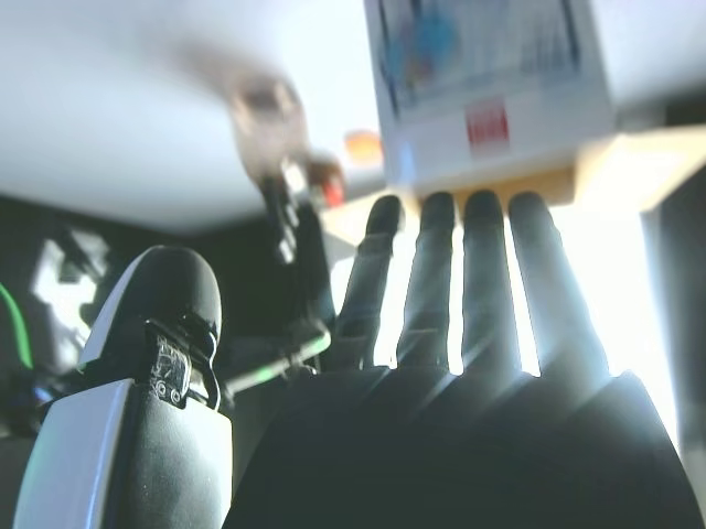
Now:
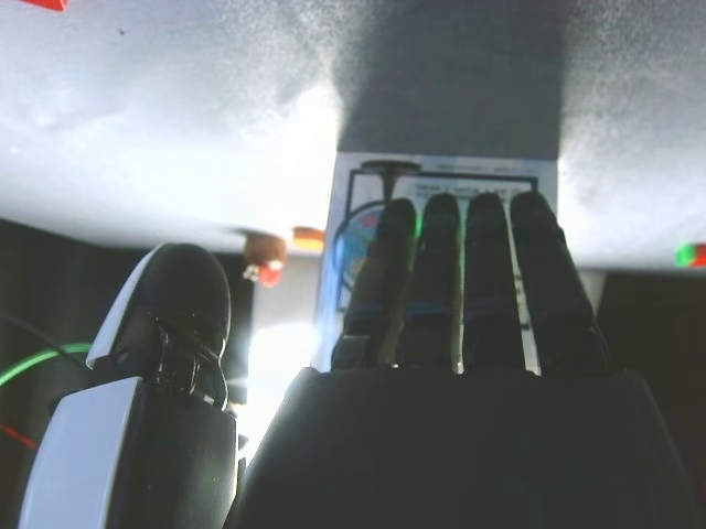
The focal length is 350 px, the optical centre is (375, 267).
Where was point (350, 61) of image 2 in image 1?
out of view
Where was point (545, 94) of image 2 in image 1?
out of view
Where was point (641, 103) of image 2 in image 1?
out of view
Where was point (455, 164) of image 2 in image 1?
out of view
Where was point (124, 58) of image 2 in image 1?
out of view
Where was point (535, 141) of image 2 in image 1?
out of view
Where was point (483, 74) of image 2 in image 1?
out of view
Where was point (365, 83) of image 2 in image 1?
out of view
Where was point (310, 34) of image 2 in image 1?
out of view
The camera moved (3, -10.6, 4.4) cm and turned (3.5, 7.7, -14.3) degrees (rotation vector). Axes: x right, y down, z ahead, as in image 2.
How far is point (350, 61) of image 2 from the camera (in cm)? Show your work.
In image 1: out of view, so can't triangulate
Depth by eye ≈ 14.7 cm
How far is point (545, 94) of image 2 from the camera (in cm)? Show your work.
In image 1: out of view, so can't triangulate
Depth by eye ≈ 15.7 cm
